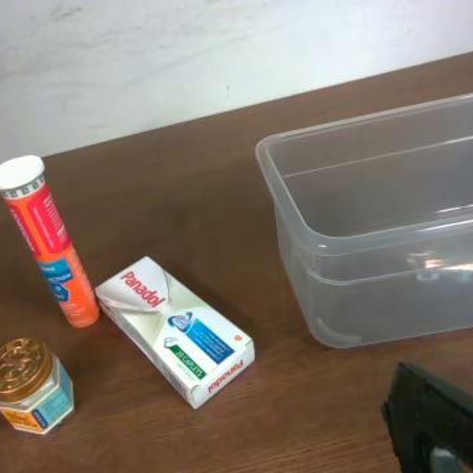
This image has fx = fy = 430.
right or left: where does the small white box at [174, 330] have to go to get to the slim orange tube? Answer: left
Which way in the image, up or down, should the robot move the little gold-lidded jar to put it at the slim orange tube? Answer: up
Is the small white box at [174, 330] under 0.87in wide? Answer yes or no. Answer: no
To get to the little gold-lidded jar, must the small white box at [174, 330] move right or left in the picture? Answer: left
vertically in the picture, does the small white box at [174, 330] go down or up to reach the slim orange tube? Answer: up
